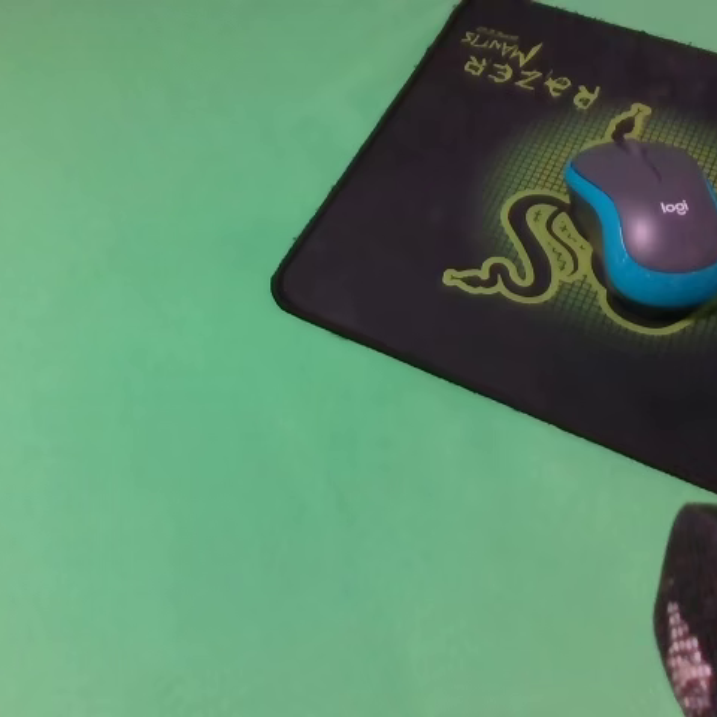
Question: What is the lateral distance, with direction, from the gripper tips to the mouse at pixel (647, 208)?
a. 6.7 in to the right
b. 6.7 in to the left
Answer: a

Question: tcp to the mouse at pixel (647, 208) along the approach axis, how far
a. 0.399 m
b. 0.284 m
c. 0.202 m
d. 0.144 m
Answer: b

